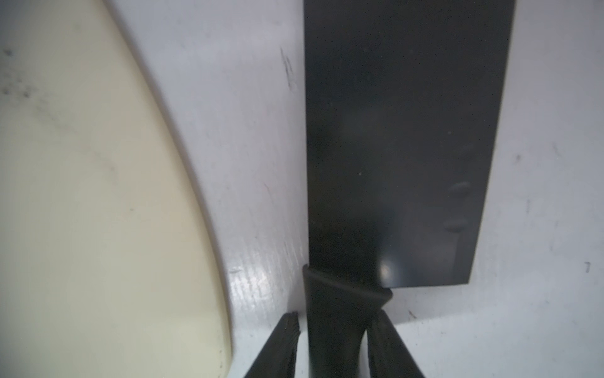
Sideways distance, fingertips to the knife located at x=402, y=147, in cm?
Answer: right 2.8 centimetres
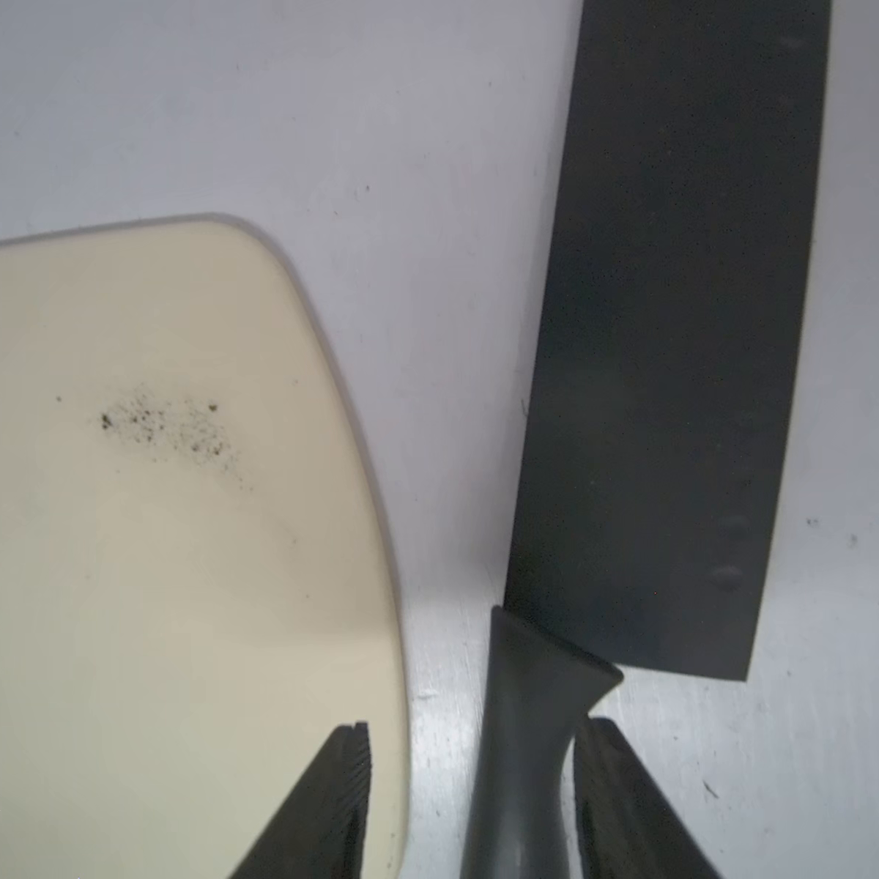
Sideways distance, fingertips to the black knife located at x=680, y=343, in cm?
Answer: right 6.2 centimetres
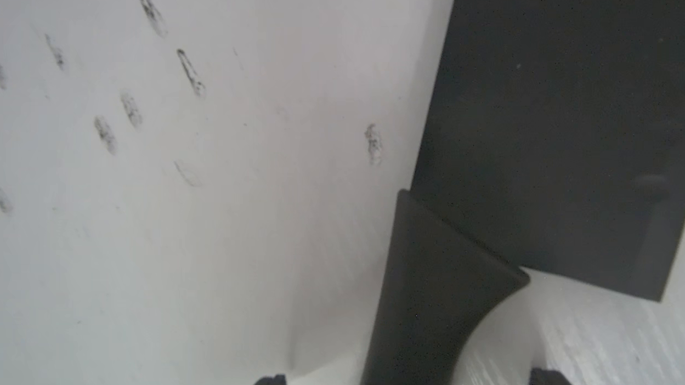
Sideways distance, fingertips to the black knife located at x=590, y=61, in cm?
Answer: right 5.2 centimetres
